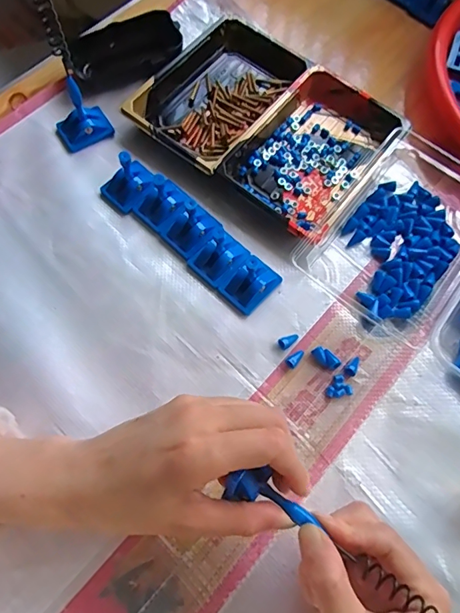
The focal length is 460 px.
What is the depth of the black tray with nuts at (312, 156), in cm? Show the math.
Opposite edges: (358, 91), (265, 208)
Real span ≈ 13.3 cm
Span in the image = √((358 − 265)² + (208 − 91)²) = 149 px
Distance = focal length × real span ÷ span in the image = 460 × 13.3 ÷ 149 = 41.1 cm
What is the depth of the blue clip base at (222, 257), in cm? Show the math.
Opposite edges: (198, 277), (236, 241)
Real span ≈ 4.3 cm
Span in the image = √((236 − 198)² + (277 − 241)²) = 52 px
Distance = focal length × real span ÷ span in the image = 460 × 4.3 ÷ 52 = 38.0 cm
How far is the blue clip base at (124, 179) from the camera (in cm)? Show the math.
Opposite edges: (140, 163), (109, 202)
Real span ≈ 4.2 cm
Span in the image = √((140 − 109)² + (202 − 163)²) = 50 px
Distance = focal length × real span ÷ span in the image = 460 × 4.2 ÷ 50 = 38.6 cm
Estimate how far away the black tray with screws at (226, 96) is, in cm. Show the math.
Opposite edges: (264, 34), (162, 145)
Real span ≈ 14.2 cm
Span in the image = √((264 − 162)² + (145 − 34)²) = 151 px
Distance = focal length × real span ÷ span in the image = 460 × 14.2 ÷ 151 = 43.3 cm
